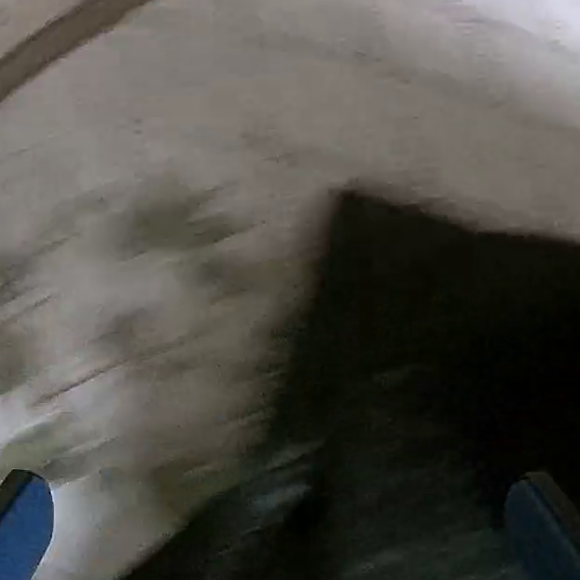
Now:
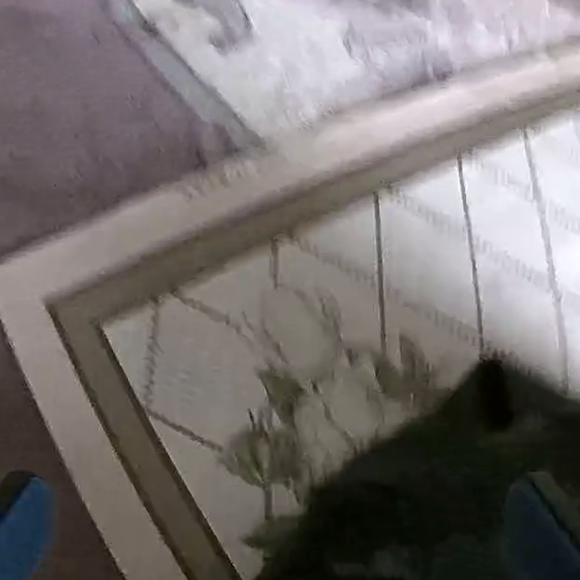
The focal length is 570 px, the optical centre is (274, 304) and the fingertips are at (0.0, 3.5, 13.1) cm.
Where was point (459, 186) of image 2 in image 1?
out of view
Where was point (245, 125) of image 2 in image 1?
out of view
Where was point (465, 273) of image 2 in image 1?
[245, 75]
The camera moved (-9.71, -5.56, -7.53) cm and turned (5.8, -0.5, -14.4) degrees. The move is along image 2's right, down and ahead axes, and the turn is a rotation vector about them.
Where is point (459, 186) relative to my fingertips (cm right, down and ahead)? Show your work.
Match in image 1: out of view, so can't triangulate
Depth by eye ~ 32.9 cm
Right of the camera ~ 11.3 cm
Down from the camera ~ -7.2 cm
From the fingertips = (right, down, depth) - fingertips = (11.3, -7.2, 32.9) - (0.0, 3.5, 13.1) = (11.3, -10.7, 19.8) cm
Between the fingers? no
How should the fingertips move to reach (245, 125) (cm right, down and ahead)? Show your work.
Match in image 1: out of view, so can't triangulate
Depth by eye ~ 32.1 cm
Right of the camera ~ -1.7 cm
Down from the camera ~ -10.5 cm
From the fingertips = (right, down, depth) - fingertips = (-1.7, -10.5, 32.1) - (0.0, 3.5, 13.1) = (-1.7, -14.0, 19.0) cm
Between the fingers? no
